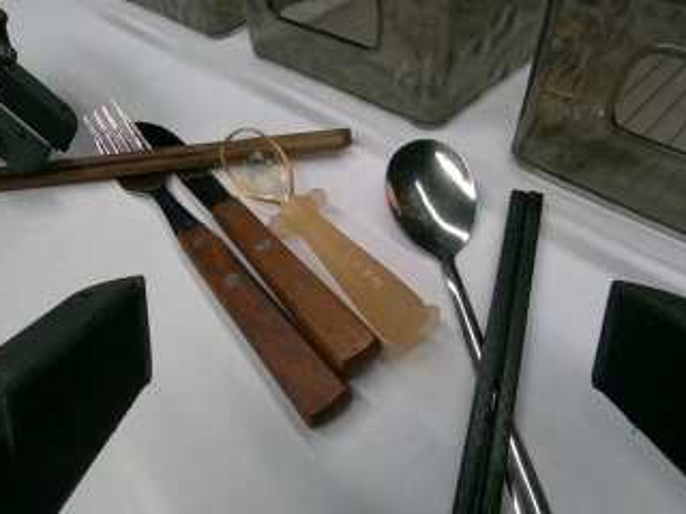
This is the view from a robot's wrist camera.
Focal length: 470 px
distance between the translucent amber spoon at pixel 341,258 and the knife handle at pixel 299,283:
18 mm
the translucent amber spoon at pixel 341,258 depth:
168 mm
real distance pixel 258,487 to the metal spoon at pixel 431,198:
121 mm
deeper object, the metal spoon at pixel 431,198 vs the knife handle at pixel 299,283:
the metal spoon
